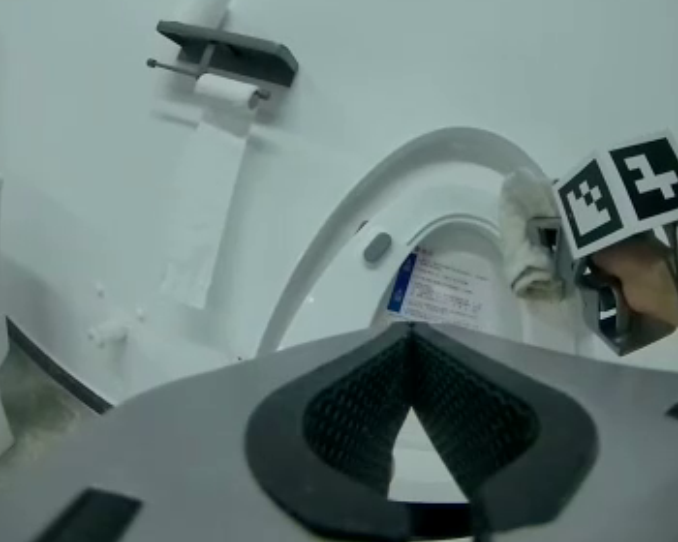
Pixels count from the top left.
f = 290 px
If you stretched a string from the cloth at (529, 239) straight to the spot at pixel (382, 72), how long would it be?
about 15.6 in

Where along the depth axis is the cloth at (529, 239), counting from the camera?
about 11.1 in

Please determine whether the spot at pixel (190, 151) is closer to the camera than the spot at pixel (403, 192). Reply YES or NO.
NO

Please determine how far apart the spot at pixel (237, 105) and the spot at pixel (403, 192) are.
about 12.2 in

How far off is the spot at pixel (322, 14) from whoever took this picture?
about 16.8 in

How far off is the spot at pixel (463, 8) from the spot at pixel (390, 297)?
about 22.0 in

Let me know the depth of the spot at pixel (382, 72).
about 17.5 in

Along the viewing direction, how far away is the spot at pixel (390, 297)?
about 14.9 in

